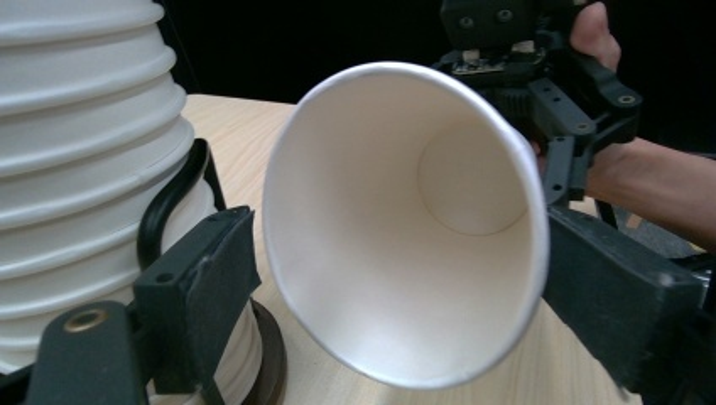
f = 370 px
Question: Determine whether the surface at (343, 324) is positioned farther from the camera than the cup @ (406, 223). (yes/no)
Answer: no

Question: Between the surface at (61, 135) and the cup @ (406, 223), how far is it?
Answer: 10.4 cm

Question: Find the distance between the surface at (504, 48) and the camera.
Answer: 18.9 cm or so.

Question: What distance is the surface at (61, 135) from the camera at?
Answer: 8.8 cm from the camera.

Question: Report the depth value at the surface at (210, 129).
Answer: The camera is 50.7 cm from the surface at (210, 129).

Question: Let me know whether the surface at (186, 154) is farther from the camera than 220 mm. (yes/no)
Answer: no

